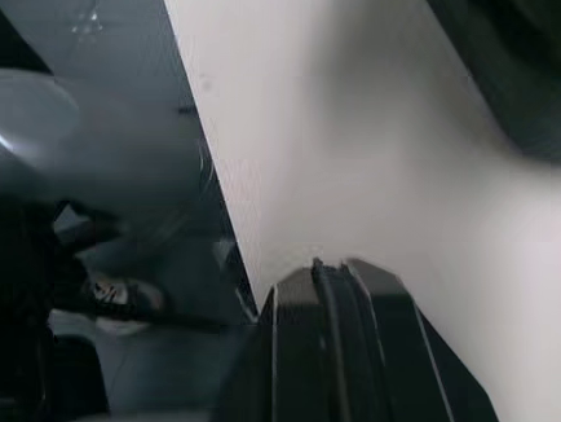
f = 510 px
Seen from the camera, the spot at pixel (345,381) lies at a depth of 61 mm.
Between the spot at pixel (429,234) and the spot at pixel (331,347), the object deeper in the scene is the spot at pixel (429,234).
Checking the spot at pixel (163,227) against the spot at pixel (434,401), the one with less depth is the spot at pixel (434,401).
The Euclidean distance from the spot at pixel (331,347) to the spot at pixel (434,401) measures 14 mm.
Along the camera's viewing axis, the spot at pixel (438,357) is 64 mm out.
